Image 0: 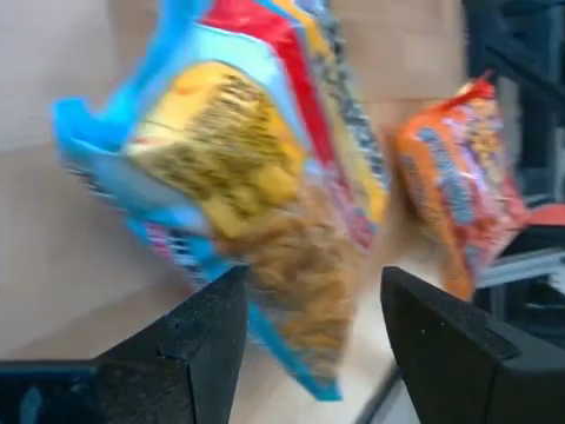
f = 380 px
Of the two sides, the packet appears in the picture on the right.
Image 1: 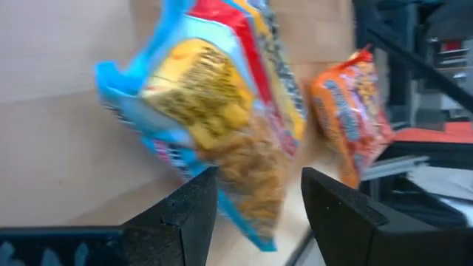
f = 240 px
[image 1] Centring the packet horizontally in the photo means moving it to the left.
